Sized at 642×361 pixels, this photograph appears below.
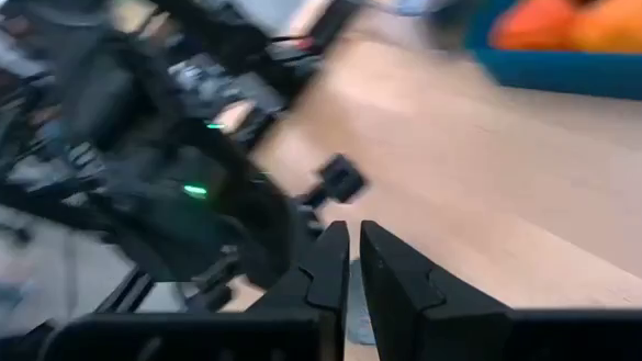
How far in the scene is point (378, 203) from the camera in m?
0.422

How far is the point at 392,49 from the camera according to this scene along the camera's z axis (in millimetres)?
527

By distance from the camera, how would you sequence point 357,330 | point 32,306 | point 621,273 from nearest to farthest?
point 621,273 < point 357,330 < point 32,306

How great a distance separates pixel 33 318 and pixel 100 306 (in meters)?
3.231

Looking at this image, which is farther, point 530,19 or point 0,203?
point 0,203

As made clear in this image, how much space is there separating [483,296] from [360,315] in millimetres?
311

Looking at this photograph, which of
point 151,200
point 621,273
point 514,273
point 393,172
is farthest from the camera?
point 393,172

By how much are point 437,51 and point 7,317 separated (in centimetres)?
437.8

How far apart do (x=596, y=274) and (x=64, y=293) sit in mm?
3608

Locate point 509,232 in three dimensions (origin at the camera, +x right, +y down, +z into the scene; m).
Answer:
(0.169, 0.046, 0.318)

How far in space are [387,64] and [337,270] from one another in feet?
1.620

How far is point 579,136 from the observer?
31.6cm

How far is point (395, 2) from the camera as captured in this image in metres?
0.561

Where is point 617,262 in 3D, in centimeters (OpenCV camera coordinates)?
(22.1, 6.1, 26.3)

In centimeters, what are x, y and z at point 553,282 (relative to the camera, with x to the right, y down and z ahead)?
(18.5, 8.1, 28.1)

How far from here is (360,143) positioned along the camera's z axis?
48.2cm

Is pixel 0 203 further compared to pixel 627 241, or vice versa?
pixel 0 203

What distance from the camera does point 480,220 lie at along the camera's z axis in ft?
1.113

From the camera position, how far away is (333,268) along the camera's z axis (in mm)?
74

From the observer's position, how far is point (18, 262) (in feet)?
12.217

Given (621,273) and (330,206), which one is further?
(330,206)

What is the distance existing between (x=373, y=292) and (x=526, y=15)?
1.146 feet

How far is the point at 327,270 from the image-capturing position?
0.073 meters
